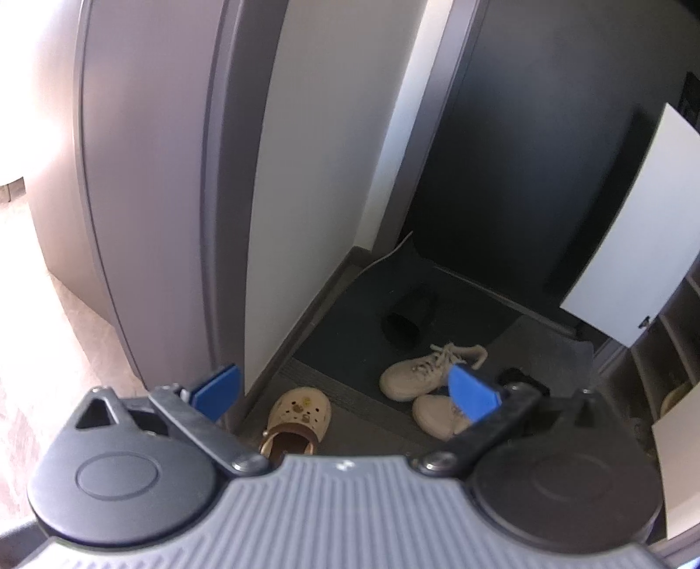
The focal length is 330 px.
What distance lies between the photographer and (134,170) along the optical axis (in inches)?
9.76

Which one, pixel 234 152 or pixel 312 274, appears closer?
pixel 234 152

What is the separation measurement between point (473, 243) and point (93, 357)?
121.8 centimetres

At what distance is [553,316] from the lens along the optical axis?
1125 millimetres

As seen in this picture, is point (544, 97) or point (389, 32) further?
point (544, 97)

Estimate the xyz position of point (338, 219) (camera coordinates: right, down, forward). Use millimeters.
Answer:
(-23, -163, 715)

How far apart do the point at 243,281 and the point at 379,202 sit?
66.9cm

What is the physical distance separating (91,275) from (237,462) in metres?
0.746

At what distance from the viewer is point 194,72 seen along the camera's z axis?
17.8cm

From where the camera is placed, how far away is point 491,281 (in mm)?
1153

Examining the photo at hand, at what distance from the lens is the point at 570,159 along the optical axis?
81.7 centimetres

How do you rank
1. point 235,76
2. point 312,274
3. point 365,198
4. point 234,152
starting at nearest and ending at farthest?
point 235,76
point 234,152
point 312,274
point 365,198

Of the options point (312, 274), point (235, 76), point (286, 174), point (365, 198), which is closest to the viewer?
point (235, 76)

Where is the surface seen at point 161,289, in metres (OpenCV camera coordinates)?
(-0.217, -0.003, 0.334)

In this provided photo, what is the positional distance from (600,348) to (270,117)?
1.285 m

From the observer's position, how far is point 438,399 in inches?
26.80

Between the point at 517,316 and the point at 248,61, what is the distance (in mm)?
1168

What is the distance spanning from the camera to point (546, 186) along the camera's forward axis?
0.898 meters

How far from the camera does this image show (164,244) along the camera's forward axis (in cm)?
28.9

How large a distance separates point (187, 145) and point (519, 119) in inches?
39.17

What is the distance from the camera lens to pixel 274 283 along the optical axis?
493 mm

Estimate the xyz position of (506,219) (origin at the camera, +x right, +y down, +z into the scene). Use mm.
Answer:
(545, -252, 1011)
